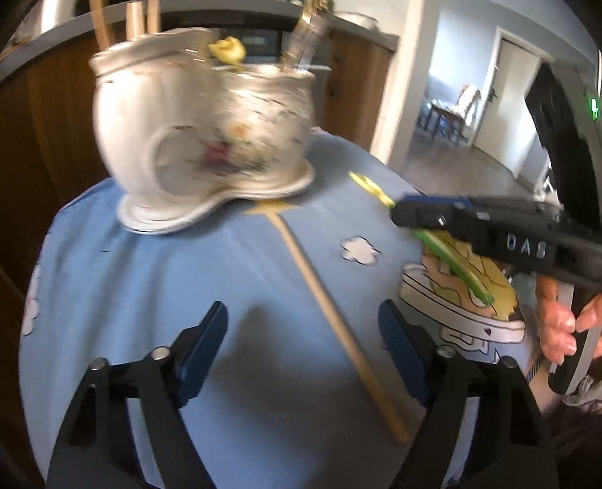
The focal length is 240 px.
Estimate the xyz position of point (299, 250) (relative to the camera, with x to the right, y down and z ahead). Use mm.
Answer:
(-1, 5, 176)

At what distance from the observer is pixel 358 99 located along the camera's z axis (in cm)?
82.5

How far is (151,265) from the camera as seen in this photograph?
0.491 ft

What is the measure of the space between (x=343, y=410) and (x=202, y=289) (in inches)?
4.41

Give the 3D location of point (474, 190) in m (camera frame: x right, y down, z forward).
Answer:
(1.421, -0.445, 1.540)

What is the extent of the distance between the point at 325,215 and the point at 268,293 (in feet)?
0.317

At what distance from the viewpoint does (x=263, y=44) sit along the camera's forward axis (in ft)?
1.412

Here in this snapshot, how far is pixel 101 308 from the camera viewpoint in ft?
0.377

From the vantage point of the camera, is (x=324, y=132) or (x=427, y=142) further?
(x=427, y=142)

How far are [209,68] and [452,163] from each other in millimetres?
2413

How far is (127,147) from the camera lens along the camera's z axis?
0.105 m

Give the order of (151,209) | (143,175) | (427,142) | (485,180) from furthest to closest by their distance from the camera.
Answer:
1. (427,142)
2. (485,180)
3. (151,209)
4. (143,175)

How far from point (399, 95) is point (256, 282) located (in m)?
1.106

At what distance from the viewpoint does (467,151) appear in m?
2.346

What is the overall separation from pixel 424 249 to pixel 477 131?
363.3cm

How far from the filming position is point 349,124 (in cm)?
88.8

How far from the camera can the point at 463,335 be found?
0.136 m

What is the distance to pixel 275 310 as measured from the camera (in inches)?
5.56

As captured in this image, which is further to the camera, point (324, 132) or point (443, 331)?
point (324, 132)

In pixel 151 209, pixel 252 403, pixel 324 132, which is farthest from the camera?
pixel 324 132

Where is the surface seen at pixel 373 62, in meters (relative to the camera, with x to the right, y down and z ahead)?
(0.297, -0.744, 0.731)

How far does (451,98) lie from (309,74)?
352.0 cm

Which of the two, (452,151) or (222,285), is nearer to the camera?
(222,285)
